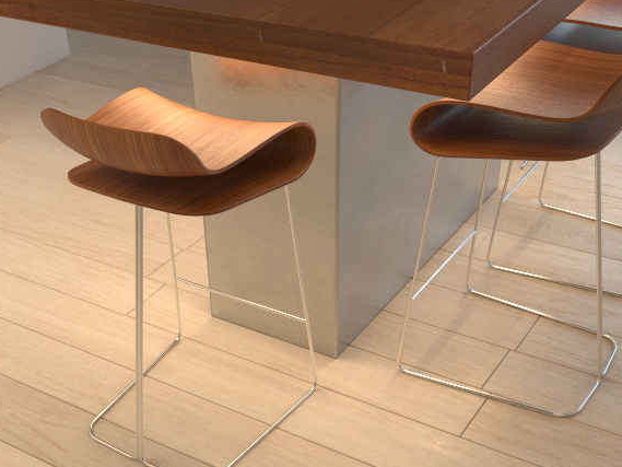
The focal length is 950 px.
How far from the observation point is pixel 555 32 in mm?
2494

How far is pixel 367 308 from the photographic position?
240cm

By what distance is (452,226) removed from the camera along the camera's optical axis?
9.16 ft

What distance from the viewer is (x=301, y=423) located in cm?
210

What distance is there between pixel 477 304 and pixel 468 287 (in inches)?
2.5

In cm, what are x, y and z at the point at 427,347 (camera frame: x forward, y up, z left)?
(235, -28, -29)

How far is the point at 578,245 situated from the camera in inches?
109

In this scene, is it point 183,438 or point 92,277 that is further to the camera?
point 92,277

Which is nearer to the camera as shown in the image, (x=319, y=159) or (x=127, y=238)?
(x=319, y=159)

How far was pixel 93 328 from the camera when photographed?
243cm

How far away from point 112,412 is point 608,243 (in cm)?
148

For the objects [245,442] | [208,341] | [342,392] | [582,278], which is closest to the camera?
[245,442]

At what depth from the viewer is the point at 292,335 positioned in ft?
7.71

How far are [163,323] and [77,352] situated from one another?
24 centimetres

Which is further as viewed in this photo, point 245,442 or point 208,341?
point 208,341

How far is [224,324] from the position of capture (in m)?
2.44

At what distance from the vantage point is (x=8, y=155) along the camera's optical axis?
3.36 metres

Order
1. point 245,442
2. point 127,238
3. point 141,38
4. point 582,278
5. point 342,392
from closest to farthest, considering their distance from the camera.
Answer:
1. point 141,38
2. point 245,442
3. point 342,392
4. point 582,278
5. point 127,238

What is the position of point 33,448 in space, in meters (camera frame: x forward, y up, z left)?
(2.03, -0.47, 0.61)

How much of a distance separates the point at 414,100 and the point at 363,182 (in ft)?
0.88

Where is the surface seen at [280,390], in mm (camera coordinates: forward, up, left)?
(2202, -367, 71)

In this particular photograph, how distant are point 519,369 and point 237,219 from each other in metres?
0.75

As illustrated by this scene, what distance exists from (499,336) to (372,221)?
0.44 metres
